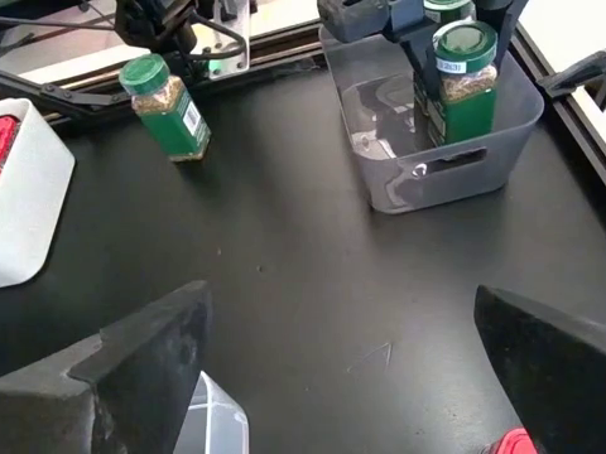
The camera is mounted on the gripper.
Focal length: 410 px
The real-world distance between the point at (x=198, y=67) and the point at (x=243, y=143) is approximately 13.0 centimeters.
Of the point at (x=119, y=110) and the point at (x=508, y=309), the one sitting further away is the point at (x=119, y=110).
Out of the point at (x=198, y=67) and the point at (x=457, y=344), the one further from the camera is the point at (x=198, y=67).
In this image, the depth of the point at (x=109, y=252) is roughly 41.0 centimeters.
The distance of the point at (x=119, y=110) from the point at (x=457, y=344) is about 46.9 centimeters.
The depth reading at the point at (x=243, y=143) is 45.1 centimeters.
